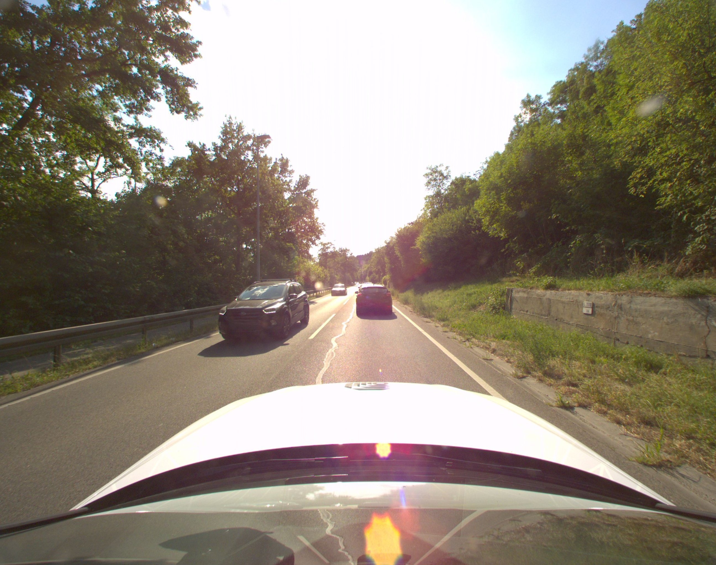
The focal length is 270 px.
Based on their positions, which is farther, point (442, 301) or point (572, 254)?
point (442, 301)

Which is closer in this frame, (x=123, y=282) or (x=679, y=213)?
(x=679, y=213)

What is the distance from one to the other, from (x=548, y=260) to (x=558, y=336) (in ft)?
20.2

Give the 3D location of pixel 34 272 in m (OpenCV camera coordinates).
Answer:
(-9.90, -0.23, 8.07)

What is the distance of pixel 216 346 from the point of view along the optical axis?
6.86 m

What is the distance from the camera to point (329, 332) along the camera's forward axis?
8.30m

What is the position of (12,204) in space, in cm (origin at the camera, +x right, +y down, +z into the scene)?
(-877, -190, 670)

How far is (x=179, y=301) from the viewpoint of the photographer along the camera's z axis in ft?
43.8

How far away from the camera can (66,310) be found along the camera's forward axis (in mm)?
8464

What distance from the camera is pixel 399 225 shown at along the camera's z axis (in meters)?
31.7

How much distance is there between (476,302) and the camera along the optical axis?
38.7ft

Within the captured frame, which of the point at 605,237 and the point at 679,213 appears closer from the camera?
the point at 679,213

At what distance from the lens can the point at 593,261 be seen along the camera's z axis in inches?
328

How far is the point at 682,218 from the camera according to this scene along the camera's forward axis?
5.90 meters

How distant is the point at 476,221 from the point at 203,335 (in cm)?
1641

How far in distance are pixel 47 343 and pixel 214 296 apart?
38.7ft

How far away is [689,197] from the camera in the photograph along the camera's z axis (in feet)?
18.4

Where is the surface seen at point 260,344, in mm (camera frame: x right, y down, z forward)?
(-2652, 1628, 6931)

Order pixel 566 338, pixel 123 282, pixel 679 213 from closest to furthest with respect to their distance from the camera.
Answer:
pixel 566 338, pixel 679 213, pixel 123 282

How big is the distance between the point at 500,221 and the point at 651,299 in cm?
849

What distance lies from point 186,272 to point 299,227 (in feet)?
60.1

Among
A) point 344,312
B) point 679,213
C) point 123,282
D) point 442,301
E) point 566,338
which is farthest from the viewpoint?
point 442,301

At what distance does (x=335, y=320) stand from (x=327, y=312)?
3.48m
